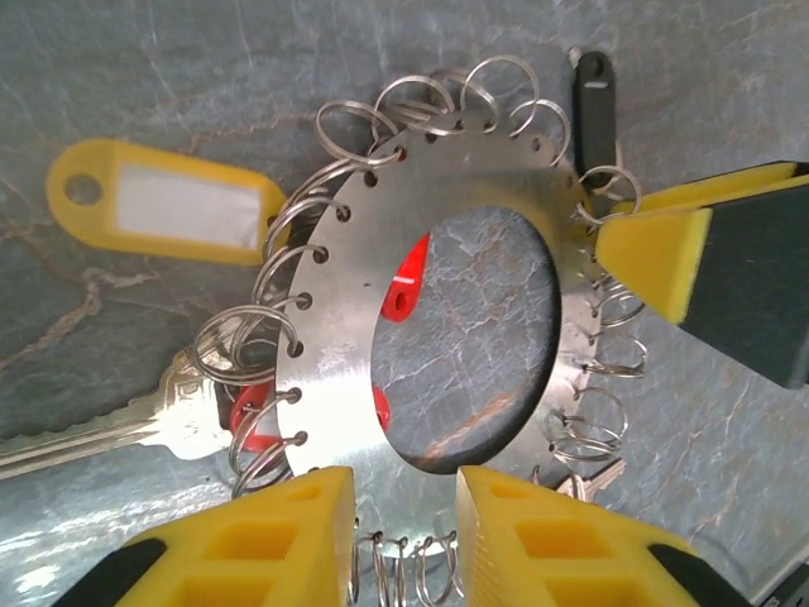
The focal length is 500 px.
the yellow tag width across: 22 mm
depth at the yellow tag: 101 mm
